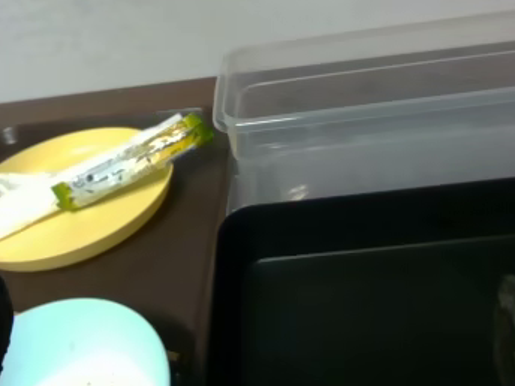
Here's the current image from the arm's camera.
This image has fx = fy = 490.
Sideways, where's the plate near (74, 234) compared to the fingertips?
Options: 0.136 m to the right | 0.136 m to the left

0.136 m to the left

If the end effector travels 0.2 m straight along where it's pointed, does it stop short of the plate near (74, 234)?
Options: No | Yes

Yes

